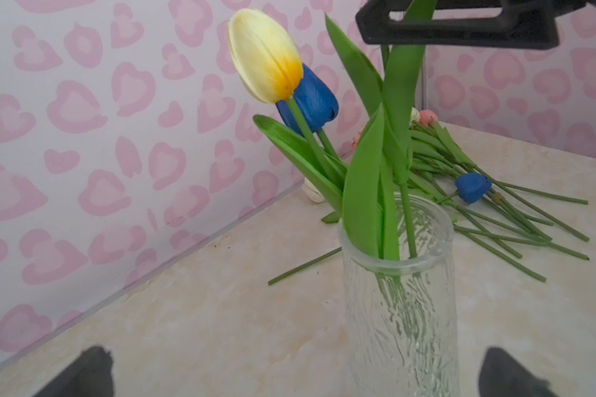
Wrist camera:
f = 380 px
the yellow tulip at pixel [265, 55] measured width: 30 millimeters
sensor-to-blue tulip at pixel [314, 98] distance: 214 millimeters
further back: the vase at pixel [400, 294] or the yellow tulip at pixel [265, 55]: the vase
